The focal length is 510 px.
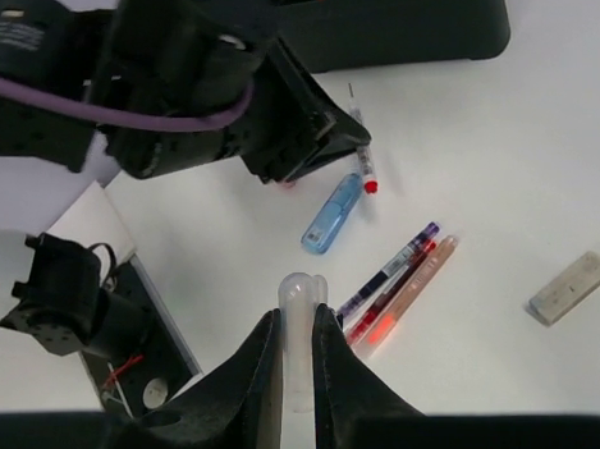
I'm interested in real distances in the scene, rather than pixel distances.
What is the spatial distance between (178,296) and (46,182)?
30.8 cm

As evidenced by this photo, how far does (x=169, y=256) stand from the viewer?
22.45 inches

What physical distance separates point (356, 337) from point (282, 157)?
0.152 metres

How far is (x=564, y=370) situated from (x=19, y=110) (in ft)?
1.133

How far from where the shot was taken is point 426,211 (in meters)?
0.428

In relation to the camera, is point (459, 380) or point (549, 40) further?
point (549, 40)

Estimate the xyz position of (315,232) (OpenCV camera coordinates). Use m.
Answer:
(0.014, 0.007, 0.459)

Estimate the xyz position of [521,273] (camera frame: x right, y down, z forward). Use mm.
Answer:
(161, 35, 360)

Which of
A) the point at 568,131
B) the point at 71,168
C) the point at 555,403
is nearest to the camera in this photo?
the point at 71,168

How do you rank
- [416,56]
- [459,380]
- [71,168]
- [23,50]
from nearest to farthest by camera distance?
[23,50]
[71,168]
[459,380]
[416,56]

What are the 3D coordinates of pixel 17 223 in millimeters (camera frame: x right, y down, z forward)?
(-391, -1, 711)

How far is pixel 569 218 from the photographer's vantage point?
0.361 m

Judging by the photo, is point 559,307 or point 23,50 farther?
point 559,307

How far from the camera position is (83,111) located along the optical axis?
0.250 meters

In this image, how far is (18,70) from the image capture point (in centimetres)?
24.1

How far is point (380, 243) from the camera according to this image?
43.5 centimetres

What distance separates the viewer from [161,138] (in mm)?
276

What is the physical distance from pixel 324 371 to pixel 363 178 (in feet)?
1.257

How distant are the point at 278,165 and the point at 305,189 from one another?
0.143 meters

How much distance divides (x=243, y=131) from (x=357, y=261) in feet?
0.548

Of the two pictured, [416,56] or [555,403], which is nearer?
[555,403]

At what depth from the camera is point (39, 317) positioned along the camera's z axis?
0.421 meters

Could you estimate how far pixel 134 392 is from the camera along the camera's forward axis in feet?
1.607
